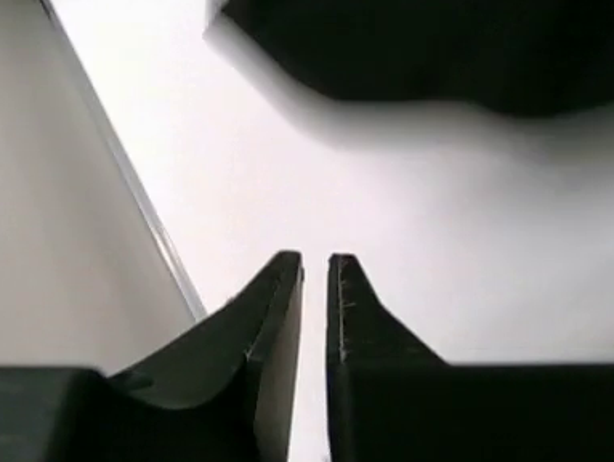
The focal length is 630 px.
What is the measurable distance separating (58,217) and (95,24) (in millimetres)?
149

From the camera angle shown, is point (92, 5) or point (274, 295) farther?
point (92, 5)

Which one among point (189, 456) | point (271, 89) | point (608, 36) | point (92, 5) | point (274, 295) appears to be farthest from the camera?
point (92, 5)

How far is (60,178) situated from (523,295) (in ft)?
1.204

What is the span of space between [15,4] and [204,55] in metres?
0.251

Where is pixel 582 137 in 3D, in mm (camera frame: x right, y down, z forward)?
(131, -45, 291)

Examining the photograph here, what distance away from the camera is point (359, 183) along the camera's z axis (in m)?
0.365

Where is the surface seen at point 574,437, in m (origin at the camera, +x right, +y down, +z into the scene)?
(0.014, 0.010, 0.032)

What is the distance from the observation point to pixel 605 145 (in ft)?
0.939

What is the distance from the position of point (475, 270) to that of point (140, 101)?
0.879 ft

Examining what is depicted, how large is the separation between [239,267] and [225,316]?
33.0 cm

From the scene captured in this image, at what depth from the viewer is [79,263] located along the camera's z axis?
488mm

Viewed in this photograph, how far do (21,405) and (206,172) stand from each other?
15.91 inches

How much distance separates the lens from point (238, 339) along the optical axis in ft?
0.306

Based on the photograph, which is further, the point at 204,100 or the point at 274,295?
the point at 204,100

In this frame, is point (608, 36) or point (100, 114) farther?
point (100, 114)

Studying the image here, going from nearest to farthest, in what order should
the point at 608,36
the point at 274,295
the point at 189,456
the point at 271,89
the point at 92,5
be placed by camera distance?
1. the point at 189,456
2. the point at 274,295
3. the point at 608,36
4. the point at 271,89
5. the point at 92,5

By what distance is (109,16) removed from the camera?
45.6 cm

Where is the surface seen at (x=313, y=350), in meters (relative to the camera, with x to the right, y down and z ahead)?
(0.005, 0.076, 0.408)

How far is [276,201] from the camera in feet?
1.318

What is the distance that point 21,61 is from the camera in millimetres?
529

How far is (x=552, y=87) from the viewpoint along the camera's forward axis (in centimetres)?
26.8

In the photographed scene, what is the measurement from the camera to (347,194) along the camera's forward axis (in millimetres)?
371
